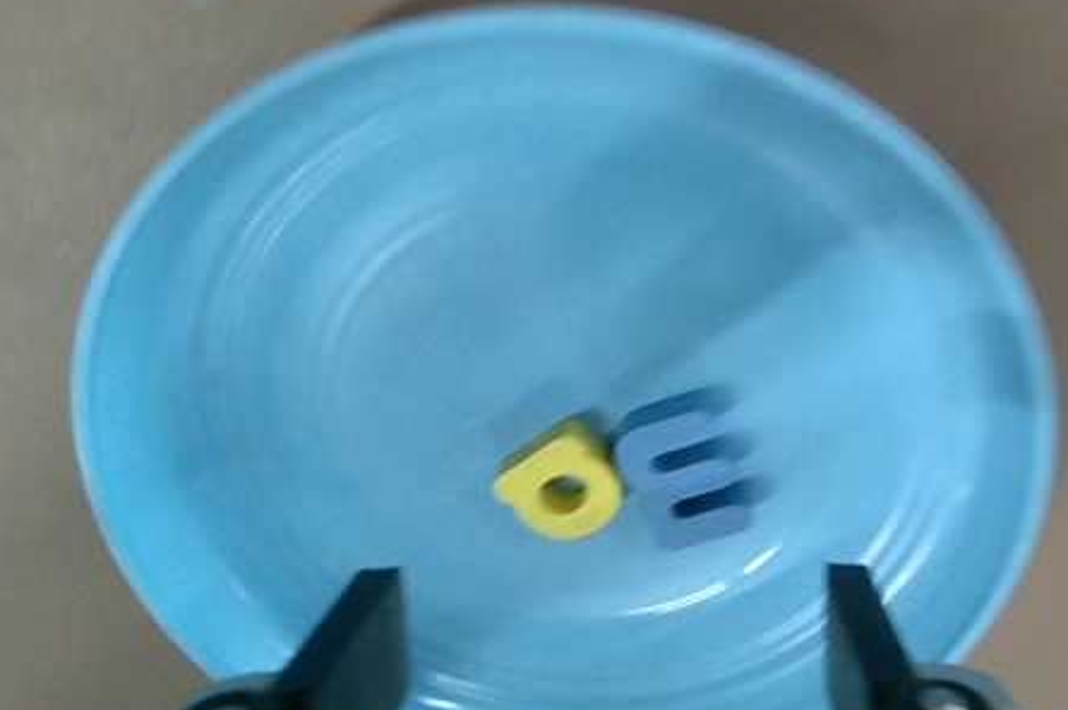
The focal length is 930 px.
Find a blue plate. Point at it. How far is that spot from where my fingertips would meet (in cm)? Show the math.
Where the fingertips would meet: pixel (616, 601), depth: about 16.4 cm
Blue plate: pixel (382, 289), depth: about 19.4 cm
Ahead = object depth - fingertip depth = 19.4 - 16.4 = 3.0 cm
Right of the fingertips: about -5.1 cm
Down from the fingertips: about -5.4 cm
Distance = sqrt(ahead^2 + right^2 + down^2) = sqrt(3.0^2 + (-5.1)^2 + (-5.4)^2) = 8.0 cm
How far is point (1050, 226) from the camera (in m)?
0.20
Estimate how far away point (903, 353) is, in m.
0.20
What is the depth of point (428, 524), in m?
0.22
